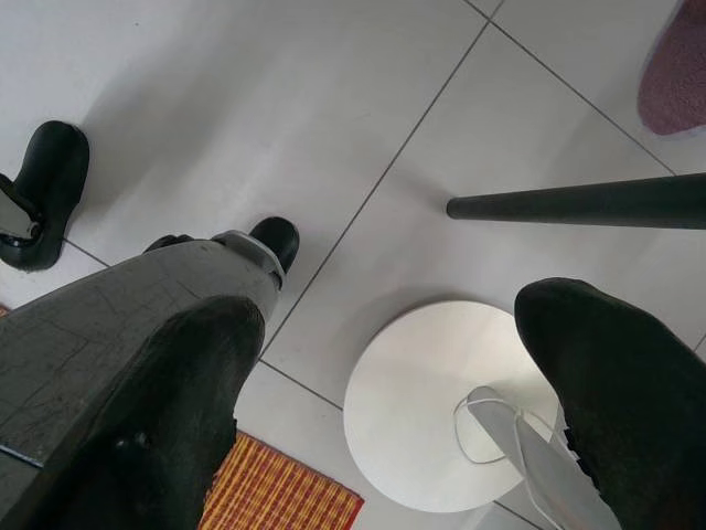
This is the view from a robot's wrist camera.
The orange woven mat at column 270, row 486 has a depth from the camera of 659 mm.
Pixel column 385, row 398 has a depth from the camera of 636 mm.
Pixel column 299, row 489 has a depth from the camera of 666 mm.
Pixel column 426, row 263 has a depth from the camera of 644 mm.
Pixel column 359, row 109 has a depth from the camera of 604 mm.
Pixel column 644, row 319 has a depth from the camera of 73 mm.
